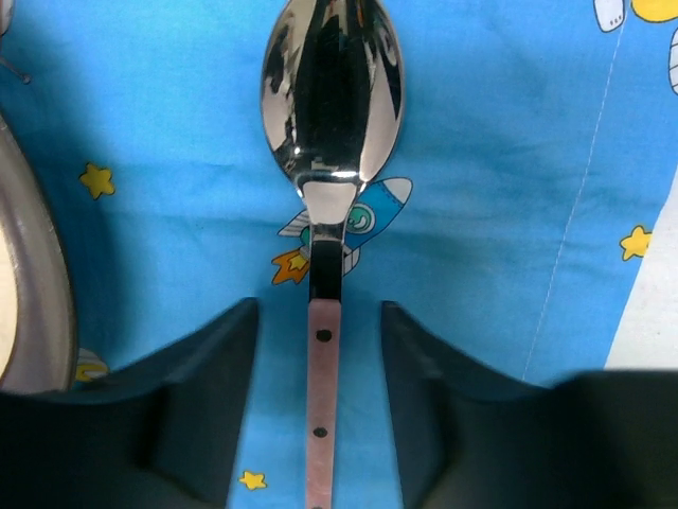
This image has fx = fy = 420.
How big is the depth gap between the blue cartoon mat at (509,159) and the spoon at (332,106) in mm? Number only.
22
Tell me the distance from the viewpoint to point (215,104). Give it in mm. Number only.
129
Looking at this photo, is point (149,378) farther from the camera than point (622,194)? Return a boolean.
False
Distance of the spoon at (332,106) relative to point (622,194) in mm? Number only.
103
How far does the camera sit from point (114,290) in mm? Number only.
152
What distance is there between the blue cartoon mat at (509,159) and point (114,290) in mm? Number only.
146
